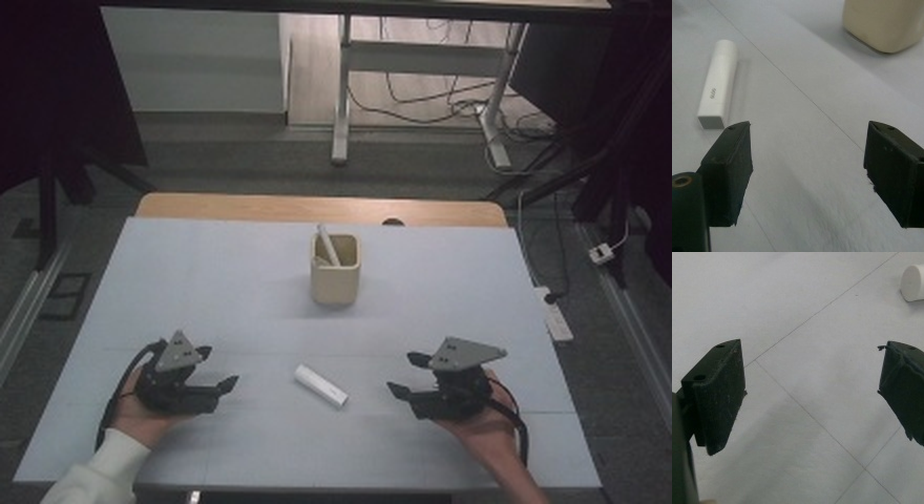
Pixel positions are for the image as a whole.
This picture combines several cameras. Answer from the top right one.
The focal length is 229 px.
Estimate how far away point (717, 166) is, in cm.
6.8
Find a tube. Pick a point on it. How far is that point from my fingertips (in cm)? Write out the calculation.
Where the fingertips would meet: pixel (806, 138), depth ≈ 11.2 cm
Tube: pixel (717, 83), depth ≈ 19.0 cm
Forward = object depth - fingertip depth = 19.0 - 11.2 = 7.8 cm
Right of the fingertips ≈ -6.8 cm
Down from the fingertips ≈ -4.2 cm
Total distance = √(forward² + right² + down²) = √(7.8² + (-6.8)² + (-4.2)²) = 11.2 cm
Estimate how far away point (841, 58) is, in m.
0.24
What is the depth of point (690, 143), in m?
0.17
